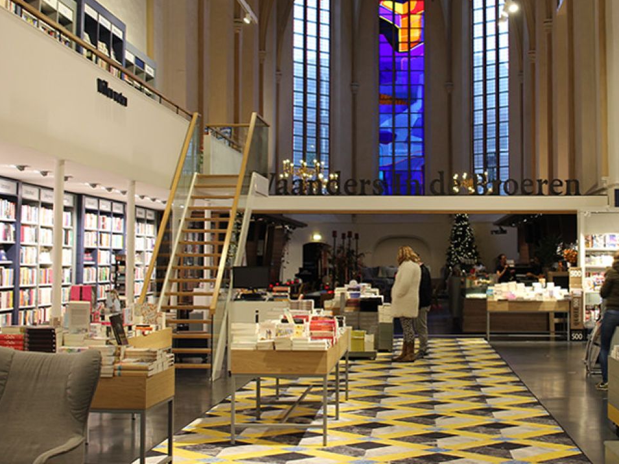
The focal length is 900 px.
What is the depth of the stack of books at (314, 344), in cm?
712.1
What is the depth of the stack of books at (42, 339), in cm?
603.5
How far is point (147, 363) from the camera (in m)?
5.754
